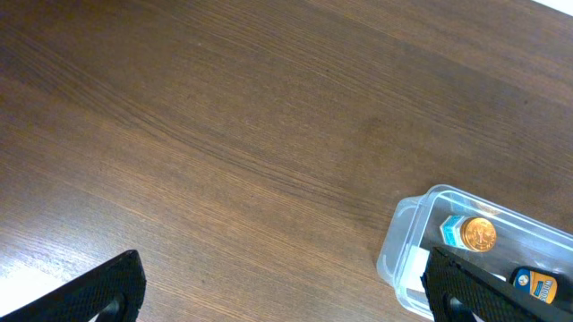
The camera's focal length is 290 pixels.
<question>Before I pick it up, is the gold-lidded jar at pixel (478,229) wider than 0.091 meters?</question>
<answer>no</answer>
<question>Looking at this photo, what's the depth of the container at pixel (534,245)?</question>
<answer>0.396 meters</answer>
